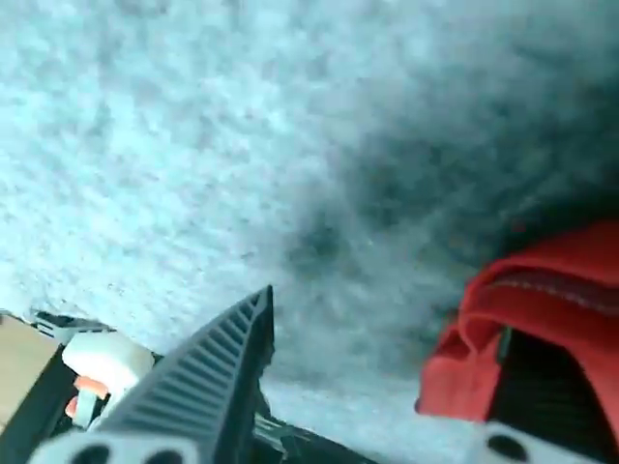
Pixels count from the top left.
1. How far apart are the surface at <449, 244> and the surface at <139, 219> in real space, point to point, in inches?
roughly 3.1 in
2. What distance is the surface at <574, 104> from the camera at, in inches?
roughly 2.5 in
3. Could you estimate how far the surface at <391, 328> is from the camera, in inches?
roughly 4.9 in
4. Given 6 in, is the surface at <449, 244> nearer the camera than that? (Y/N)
Y
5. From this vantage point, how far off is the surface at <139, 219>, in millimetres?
roughly 116 mm
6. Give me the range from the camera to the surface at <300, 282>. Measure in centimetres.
roughly 11.9 cm
